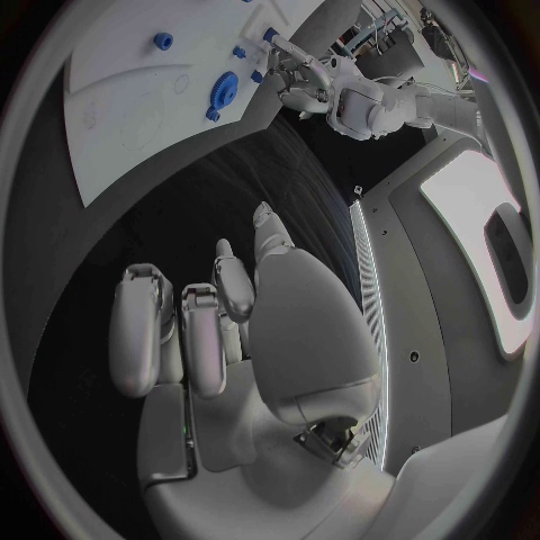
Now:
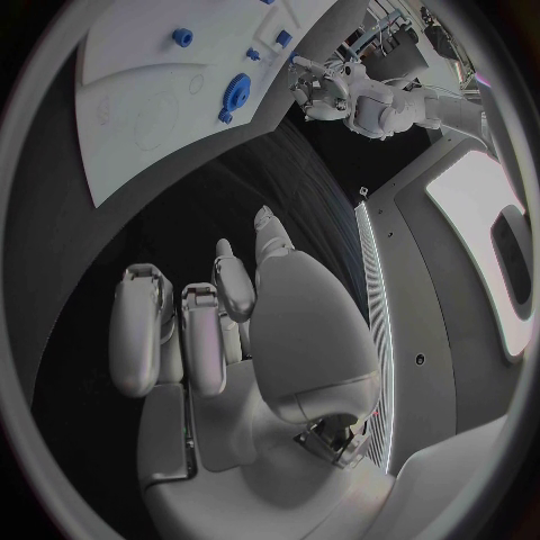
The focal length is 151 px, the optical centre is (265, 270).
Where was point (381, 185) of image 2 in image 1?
[376, 183]
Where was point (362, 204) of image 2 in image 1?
[357, 202]
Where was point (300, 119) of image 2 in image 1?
[295, 117]
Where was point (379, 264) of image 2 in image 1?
[374, 264]
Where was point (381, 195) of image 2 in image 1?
[376, 193]
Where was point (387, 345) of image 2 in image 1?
[382, 345]
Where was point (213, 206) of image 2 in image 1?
[204, 204]
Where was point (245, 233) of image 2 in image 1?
[237, 231]
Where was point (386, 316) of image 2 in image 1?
[380, 317]
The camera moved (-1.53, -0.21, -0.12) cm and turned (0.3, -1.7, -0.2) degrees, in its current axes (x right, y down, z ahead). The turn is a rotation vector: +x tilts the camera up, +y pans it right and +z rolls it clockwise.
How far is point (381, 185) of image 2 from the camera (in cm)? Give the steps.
In image 1: (376, 183)
Lens distortion: too large to triangulate
Estimated depth ≈ 232.3 cm
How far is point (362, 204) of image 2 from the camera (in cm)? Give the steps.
In image 1: (357, 202)
Lens distortion: too large to triangulate
Estimated depth ≈ 257.9 cm
